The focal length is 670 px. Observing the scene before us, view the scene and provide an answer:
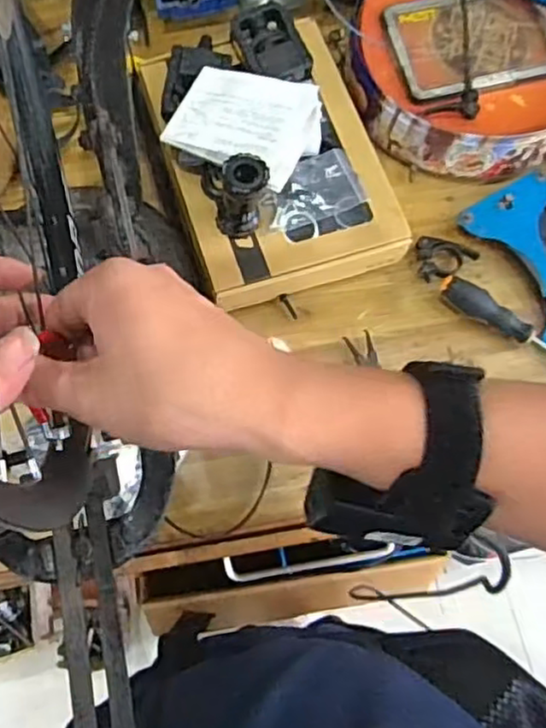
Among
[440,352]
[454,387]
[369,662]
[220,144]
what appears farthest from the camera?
[440,352]

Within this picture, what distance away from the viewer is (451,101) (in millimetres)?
762

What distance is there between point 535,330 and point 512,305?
1.93 inches

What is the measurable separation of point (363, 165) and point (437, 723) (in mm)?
558

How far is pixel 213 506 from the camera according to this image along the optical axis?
0.704 metres

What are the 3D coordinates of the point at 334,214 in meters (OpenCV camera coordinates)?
(0.062, -0.166, 0.747)

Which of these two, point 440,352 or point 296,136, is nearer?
point 296,136

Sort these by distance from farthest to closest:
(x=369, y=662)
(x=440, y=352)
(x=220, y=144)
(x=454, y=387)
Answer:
(x=440, y=352)
(x=220, y=144)
(x=369, y=662)
(x=454, y=387)

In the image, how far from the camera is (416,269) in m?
0.794

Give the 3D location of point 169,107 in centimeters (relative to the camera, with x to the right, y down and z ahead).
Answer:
(-12.1, -29.3, 74.4)

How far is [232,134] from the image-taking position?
69.4 centimetres

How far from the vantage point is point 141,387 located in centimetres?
25.8

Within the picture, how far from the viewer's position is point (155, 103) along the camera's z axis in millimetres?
764

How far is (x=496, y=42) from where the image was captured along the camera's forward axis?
80.3 cm

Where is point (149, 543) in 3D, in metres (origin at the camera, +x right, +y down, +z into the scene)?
(-0.132, 0.185, 0.697)

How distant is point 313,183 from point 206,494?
1.177 feet

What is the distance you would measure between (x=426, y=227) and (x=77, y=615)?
0.629 metres

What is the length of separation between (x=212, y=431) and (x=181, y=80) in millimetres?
615

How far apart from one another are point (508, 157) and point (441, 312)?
7.53 inches

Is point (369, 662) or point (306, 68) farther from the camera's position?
point (306, 68)

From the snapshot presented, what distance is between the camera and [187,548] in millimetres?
710

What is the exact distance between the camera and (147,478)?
0.353 m
